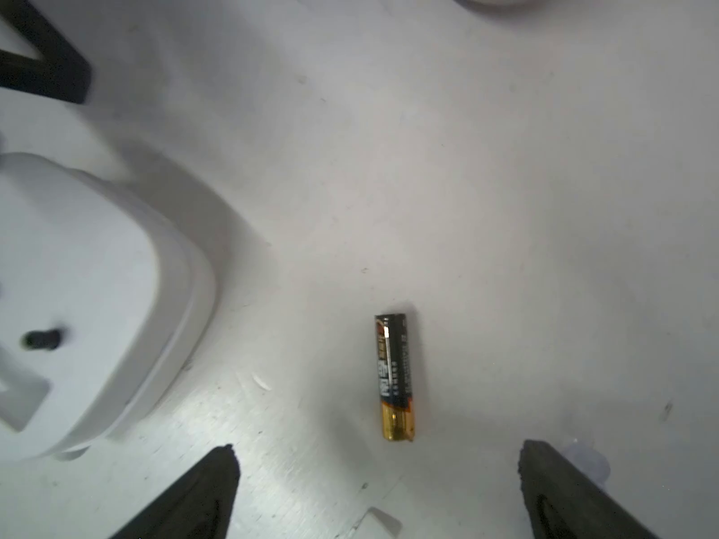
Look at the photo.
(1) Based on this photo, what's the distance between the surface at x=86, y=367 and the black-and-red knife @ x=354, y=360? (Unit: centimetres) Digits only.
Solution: not in view
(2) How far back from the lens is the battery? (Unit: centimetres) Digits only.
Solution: 13
